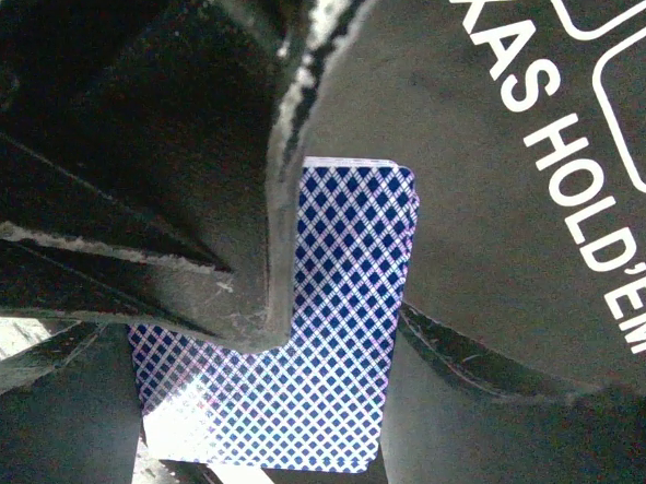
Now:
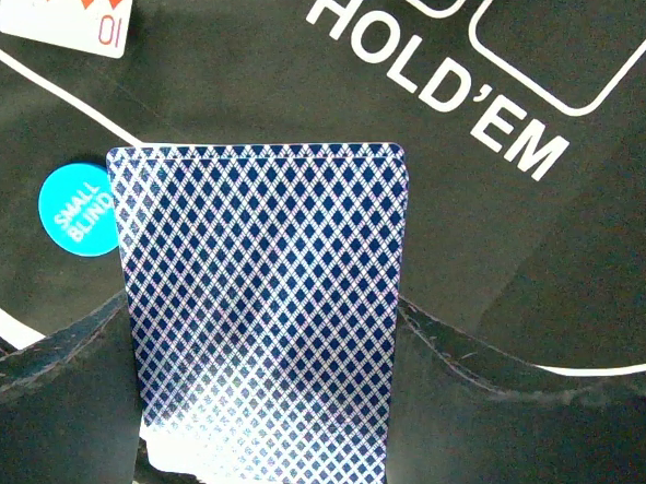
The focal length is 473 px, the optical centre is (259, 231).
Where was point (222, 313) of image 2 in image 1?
moved
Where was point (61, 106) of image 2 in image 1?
hidden
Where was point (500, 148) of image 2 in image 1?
[620, 316]
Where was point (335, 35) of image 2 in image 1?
[540, 165]
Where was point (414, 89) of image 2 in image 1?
[581, 241]
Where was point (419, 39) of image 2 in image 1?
[612, 201]
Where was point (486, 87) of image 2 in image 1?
[642, 265]
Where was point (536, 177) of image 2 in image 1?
[633, 350]
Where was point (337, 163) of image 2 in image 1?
moved
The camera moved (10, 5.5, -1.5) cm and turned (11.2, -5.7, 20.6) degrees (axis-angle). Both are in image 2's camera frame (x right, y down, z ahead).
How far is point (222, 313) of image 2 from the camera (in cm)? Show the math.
In image 1: it moved, so can't triangulate
Estimated depth ≈ 10.8 cm
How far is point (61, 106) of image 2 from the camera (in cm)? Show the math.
In image 1: hidden, so can't triangulate
Estimated depth ≈ 23.9 cm
